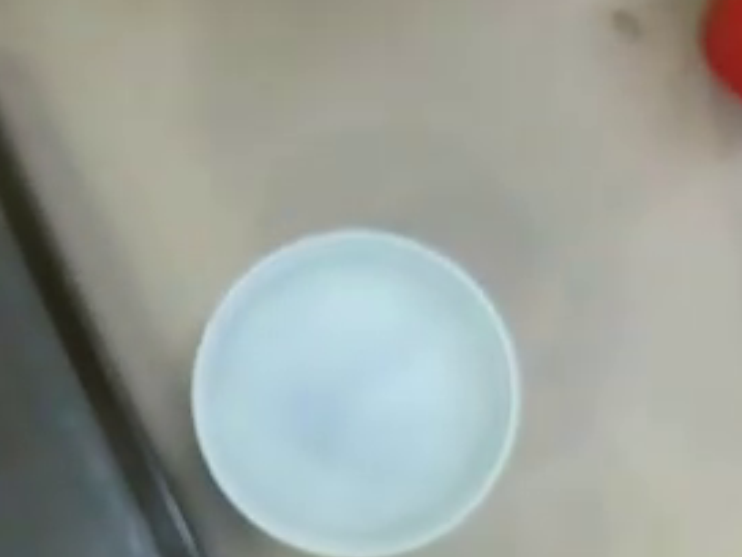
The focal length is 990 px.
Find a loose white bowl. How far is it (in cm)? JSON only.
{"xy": [355, 391], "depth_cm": 38.4}
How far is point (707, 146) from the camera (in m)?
0.38
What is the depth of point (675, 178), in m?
0.38
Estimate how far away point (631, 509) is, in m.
0.38
